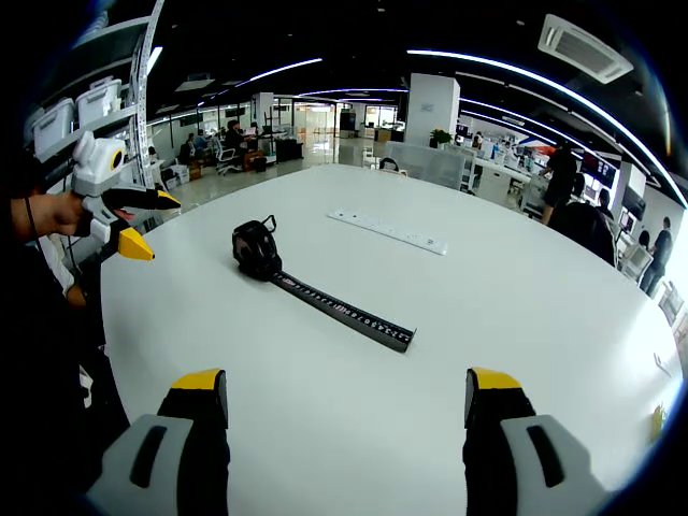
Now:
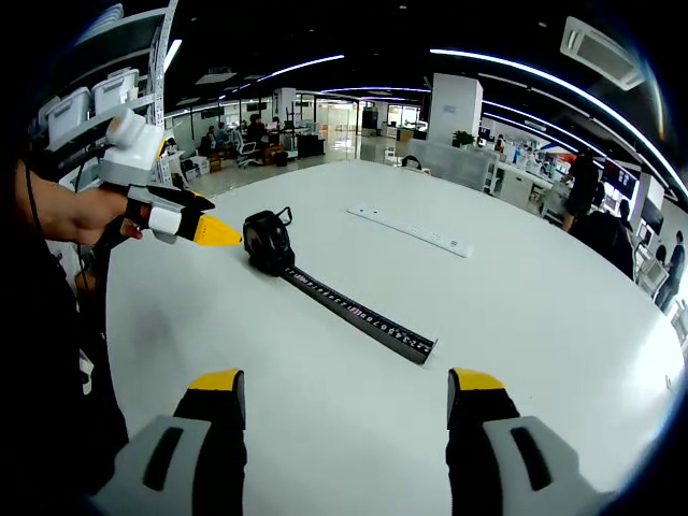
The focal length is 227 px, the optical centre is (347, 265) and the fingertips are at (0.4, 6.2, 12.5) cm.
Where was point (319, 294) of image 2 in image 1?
[307, 295]
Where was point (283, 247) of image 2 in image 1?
[271, 254]
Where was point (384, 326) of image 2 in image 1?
[367, 320]
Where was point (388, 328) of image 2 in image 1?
[371, 322]
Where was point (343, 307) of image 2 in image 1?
[329, 306]
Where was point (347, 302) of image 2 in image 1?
[333, 301]
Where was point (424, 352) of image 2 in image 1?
[405, 341]
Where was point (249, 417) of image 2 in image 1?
[232, 417]
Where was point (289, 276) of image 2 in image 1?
[278, 281]
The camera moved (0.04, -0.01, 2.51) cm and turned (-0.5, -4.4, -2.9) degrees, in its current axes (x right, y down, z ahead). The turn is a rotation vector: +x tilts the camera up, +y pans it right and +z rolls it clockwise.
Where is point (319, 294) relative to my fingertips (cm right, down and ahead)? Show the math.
Same point in image 1: (307, 295)
Lens distortion: small
Corrected for the turn = (307, 295) rotated by (0.5, 4.4, 2.9) degrees = (323, 291)
Shift in x = 323 - 319 = 4 px, too small to triangulate
Depth by eye ≈ 29.4 cm
Right of the camera = (x - centre x) * depth / focal length = (319 - 347) * 29.4 / 227 = -3.6 cm
Down from the camera = (y - centre y) * depth / focal length = (294 - 265) * 29.4 / 227 = 3.8 cm
Offset = (right, down, depth) - fingertips = (-3.6, 3.8, 29.4) - (0.4, 6.2, 12.5) = (-4.0, -2.4, 16.9) cm
Between the fingers? no
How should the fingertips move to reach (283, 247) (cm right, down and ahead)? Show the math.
Same point in image 1: (271, 254)
Lens distortion: small
Corrected for the turn = (271, 254) rotated by (0.5, 4.4, 2.9) degrees = (291, 249)
Shift in x = 291 - 283 = 8 px, too small to triangulate
Depth by eye ≈ 32.1 cm
Right of the camera ≈ -9.4 cm
Down from the camera ≈ -2.5 cm
Offset = (right, down, depth) - fingertips = (-9.4, -2.5, 32.1) - (0.4, 6.2, 12.5) = (-9.8, -8.7, 19.6) cm
Between the fingers? no
